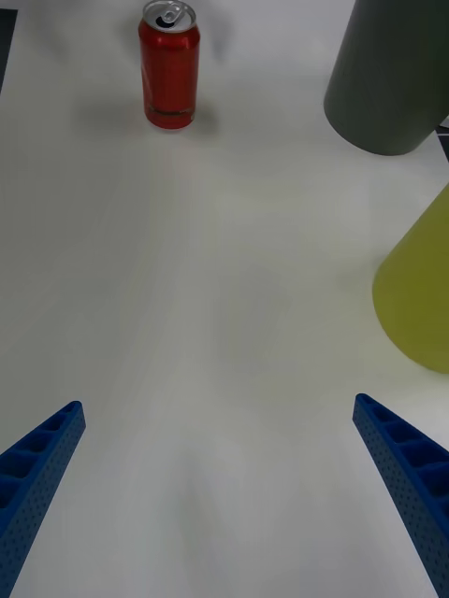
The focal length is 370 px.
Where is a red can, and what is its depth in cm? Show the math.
Position in the image: (169, 65)
Opposite edges: (141, 64), (197, 64)
Span in pixels = 197 − 141 = 56 px
True span ≈ 5.9 cm
Distance from the camera = focal length × true span / span in pixels = 370 × 5.9 / 56 = 39.0 cm
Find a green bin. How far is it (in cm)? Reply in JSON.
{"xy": [416, 289], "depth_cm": 34.5}
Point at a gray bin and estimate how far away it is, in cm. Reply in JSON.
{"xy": [389, 85], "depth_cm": 42.8}
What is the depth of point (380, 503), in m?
0.329
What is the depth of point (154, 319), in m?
0.353
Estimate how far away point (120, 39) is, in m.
0.499
